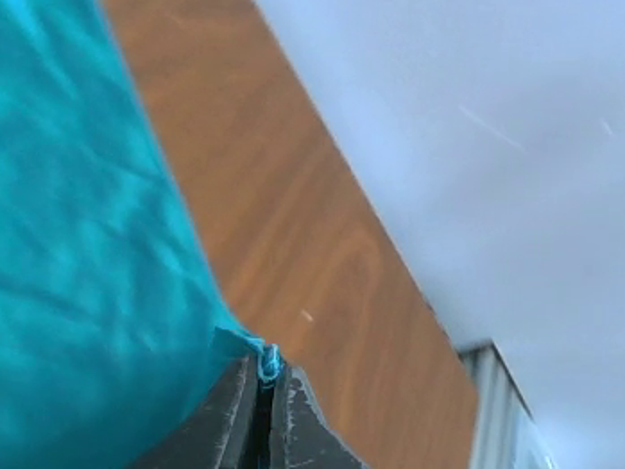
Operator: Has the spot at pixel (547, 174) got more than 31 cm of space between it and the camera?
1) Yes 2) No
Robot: 1
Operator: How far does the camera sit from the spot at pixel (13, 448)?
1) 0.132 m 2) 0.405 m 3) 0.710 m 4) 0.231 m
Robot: 4
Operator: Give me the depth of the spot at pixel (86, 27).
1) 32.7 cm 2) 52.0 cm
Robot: 1
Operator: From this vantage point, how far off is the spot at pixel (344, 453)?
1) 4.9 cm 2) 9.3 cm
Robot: 2
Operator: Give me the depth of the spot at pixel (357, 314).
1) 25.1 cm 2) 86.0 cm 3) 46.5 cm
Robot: 3
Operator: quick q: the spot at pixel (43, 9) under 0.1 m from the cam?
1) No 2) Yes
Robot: 1
